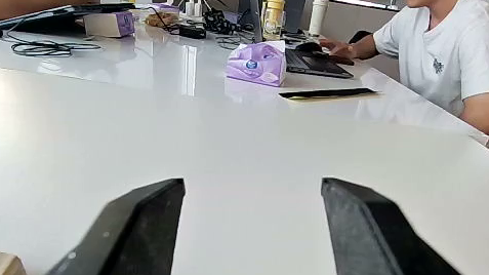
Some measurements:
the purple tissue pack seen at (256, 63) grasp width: 79 mm
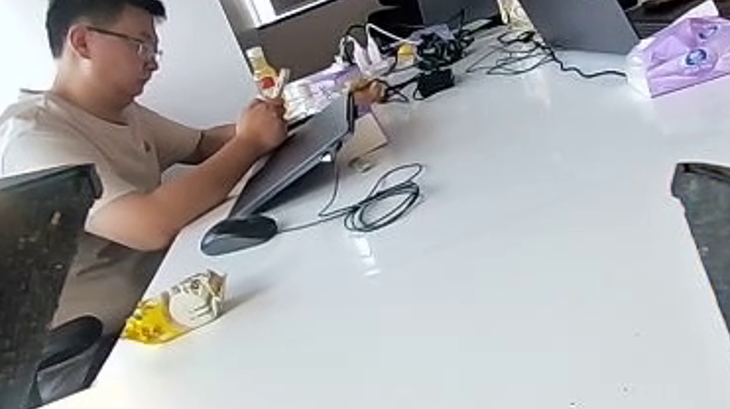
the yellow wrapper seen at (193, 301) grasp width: 46 mm
